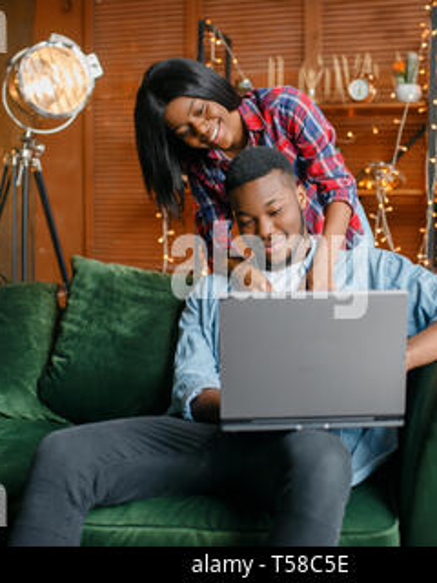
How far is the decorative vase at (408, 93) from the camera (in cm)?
292.1
